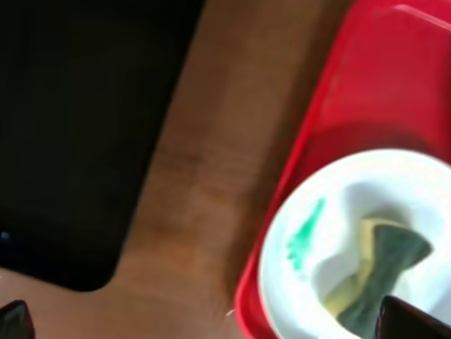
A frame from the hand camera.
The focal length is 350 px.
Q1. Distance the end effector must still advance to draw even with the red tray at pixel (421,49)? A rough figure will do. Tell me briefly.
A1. 22cm forward.

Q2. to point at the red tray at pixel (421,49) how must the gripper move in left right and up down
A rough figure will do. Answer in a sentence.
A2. Shift 16cm right and 5cm up.

